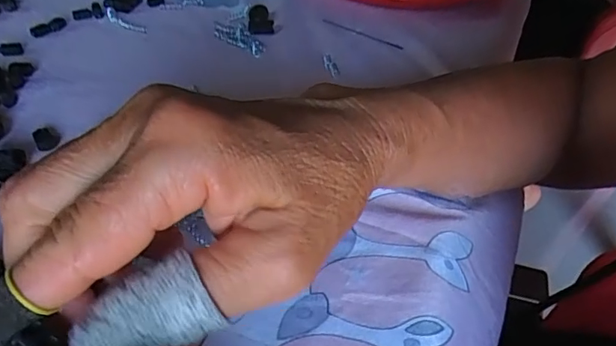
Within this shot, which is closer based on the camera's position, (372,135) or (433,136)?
(372,135)

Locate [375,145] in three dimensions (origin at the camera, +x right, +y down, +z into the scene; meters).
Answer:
(0.025, -0.010, 0.191)

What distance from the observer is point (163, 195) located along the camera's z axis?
138mm

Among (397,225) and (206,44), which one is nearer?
(397,225)

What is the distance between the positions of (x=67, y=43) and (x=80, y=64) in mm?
39

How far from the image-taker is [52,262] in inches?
5.20

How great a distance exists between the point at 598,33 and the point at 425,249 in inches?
19.95

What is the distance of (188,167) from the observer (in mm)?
138

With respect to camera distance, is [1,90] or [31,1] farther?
[31,1]

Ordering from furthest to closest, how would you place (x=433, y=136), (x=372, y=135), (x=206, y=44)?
(x=206, y=44), (x=433, y=136), (x=372, y=135)

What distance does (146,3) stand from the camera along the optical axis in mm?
468

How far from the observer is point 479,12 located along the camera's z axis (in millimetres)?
508

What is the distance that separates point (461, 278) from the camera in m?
0.242

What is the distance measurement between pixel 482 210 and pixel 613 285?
90 millimetres

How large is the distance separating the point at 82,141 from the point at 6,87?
219mm

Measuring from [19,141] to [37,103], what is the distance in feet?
0.135

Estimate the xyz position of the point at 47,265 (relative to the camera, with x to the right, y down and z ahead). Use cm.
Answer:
(-6.9, 2.4, 13.2)

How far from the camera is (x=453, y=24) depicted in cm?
48.9

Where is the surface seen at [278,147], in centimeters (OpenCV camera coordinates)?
(-0.9, -0.8, 15.8)

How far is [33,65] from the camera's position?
35.4cm

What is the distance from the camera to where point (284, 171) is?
15.6cm

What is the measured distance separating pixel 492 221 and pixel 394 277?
3.08 inches

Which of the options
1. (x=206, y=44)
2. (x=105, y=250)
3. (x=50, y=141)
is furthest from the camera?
(x=206, y=44)
